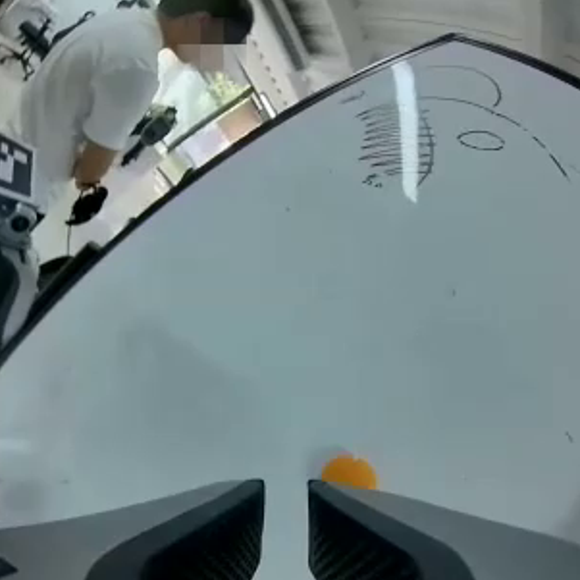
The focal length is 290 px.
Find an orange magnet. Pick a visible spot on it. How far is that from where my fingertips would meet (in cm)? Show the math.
Where the fingertips would meet: at (272, 466), depth ≈ 10.7 cm
Orange magnet: at (347, 471), depth ≈ 15.6 cm
Ahead = object depth - fingertip depth = 15.6 - 10.7 = 4.9 cm
Right of the fingertips ≈ 4.0 cm
Down from the fingertips ≈ 2.8 cm
Straight-line distance = sqrt(ahead^2 + right^2 + down^2) = sqrt(4.9^2 + 4.0^2 + 2.8^2) = 6.9 cm
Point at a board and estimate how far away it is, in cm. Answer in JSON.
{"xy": [446, 305], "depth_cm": 17.1}
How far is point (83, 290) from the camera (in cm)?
34.1
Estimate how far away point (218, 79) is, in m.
3.412
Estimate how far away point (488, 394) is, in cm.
14.5
